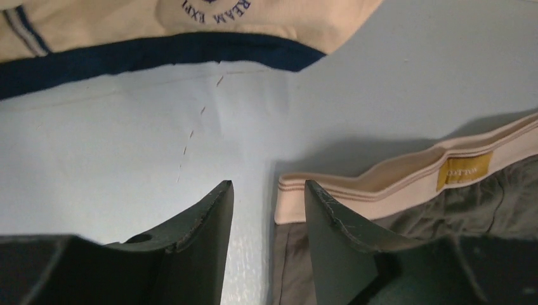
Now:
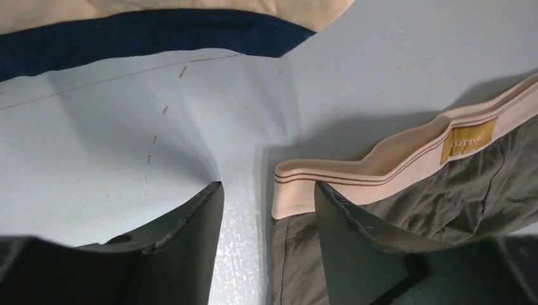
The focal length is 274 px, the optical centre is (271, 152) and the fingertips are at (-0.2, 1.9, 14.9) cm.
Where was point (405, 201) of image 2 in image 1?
[403, 223]
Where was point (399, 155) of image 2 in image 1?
[395, 177]
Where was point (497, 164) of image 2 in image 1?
[496, 197]
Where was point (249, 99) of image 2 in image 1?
[270, 109]
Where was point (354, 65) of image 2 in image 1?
[361, 88]
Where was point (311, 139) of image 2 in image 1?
[315, 154]
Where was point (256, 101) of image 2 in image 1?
[275, 112]
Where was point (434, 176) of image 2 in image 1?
[431, 201]
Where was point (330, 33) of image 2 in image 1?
[343, 58]
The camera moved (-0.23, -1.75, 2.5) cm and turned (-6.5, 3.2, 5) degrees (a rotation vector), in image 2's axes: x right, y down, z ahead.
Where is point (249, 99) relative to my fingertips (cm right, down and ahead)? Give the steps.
Same point in image 1: (270, 109)
Lens distortion: small
With the camera's turn undone = (270, 109) rotated by (6.5, -3.2, -5) degrees = (249, 77)
Disparity in y = 77 - 99 = -22 px
Pixels from centre = 77 - 152 = -75 px
Depth = (focal length * move down - pixels from centre * move ahead) / disparity = (274 * (-1.75) - (-75) * 2.5) / (-22) = (-479.5 - (-187.5)) / (-22) = -292 / (-22) = 13.3 cm
Right of the camera = (x - centre x) * depth / focal length = (249 - 271) * 13.3 / 274 = -1.1 cm
Down from the camera = (y - centre y) * depth / focal length = (99 - 152) * 13.3 / 274 = -2.6 cm
From the fingertips = (right, down, depth) - fingertips = (-1.1, -2.6, 13.3) - (-0.2, 1.9, 14.9) = (-0.9, -4.5, -1.6) cm
Between the fingers? no
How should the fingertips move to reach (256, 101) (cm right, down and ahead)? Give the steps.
Same point in image 1: (275, 112)
Lens distortion: small
With the camera's turn undone = (275, 112) rotated by (6.5, -3.2, -5) degrees = (255, 80)
Disparity in y = 80 - 101 = -21 px
Pixels from centre = 80 - 152 = -72 px
Depth = (focal length * move down - pixels from centre * move ahead) / disparity = (274 * (-1.75) - (-72) * 2.5) / (-21) = (-479.5 - (-180)) / (-21) = -299.5 / (-21) = 14.3 cm
Right of the camera = (x - centre x) * depth / focal length = (256 - 271) * 14.3 / 274 = -0.8 cm
Down from the camera = (y - centre y) * depth / focal length = (101 - 152) * 14.3 / 274 = -2.7 cm
From the fingertips = (right, down, depth) - fingertips = (-0.8, -2.7, 14.3) - (-0.2, 1.9, 14.9) = (-0.6, -4.6, -0.6) cm
Between the fingers? no
